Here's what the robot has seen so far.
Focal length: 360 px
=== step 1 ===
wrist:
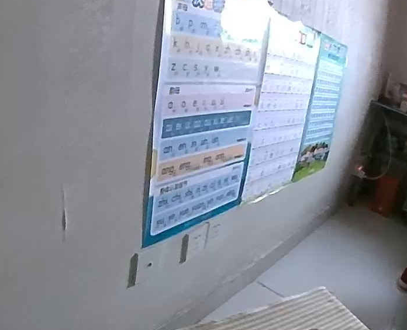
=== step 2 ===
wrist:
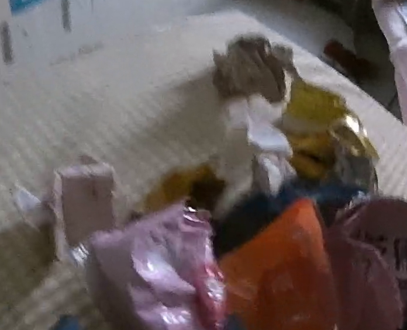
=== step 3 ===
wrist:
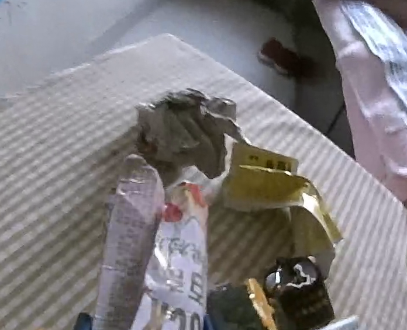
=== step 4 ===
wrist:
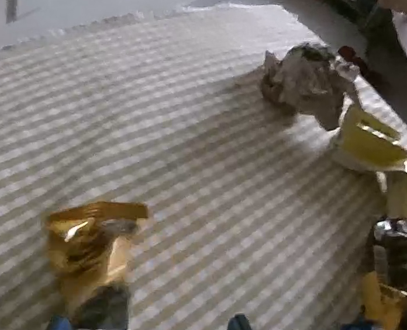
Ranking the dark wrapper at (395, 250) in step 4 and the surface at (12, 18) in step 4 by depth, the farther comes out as the surface at (12, 18) in step 4.
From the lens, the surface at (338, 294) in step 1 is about 141.0 cm away.
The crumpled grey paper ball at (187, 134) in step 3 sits 26.7 cm from the camera.
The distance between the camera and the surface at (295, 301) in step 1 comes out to 59.2 cm.
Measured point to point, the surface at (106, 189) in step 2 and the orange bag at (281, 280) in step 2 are 12.0 cm apart.
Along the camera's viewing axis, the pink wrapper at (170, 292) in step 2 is 12.6 cm out.
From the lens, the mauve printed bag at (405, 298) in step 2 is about 14.7 cm away.
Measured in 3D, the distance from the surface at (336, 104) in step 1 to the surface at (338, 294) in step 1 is 84.1 cm.
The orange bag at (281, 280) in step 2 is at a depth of 16.9 cm.
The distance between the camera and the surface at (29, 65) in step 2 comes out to 67.3 cm.
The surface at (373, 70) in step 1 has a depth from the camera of 206.3 cm.
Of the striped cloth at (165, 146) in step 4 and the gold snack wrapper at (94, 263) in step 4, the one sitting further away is the striped cloth.
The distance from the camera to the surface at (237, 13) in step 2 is 54.1 cm.
